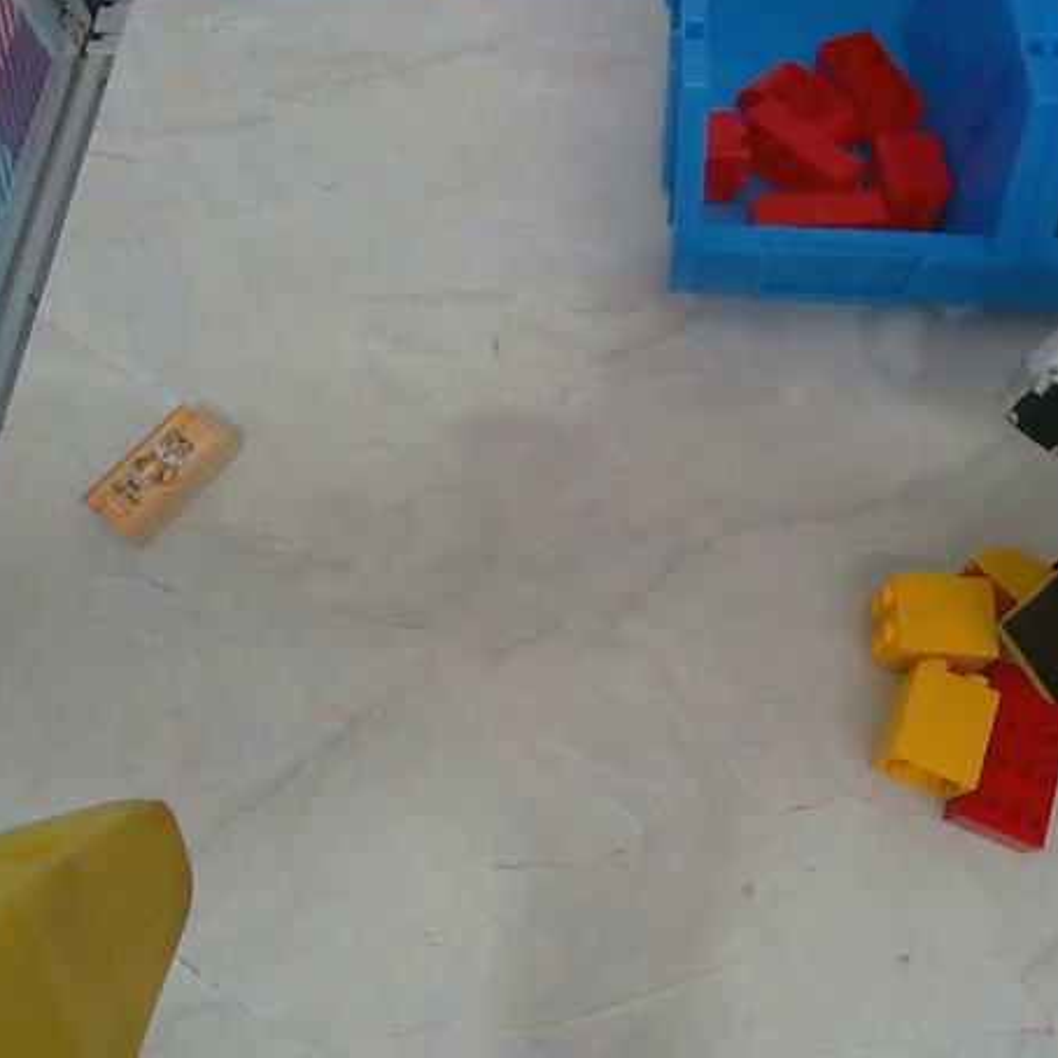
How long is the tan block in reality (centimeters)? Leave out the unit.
6.4
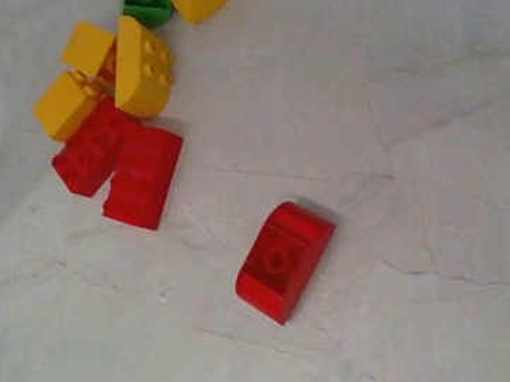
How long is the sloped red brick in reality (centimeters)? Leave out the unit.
6.1
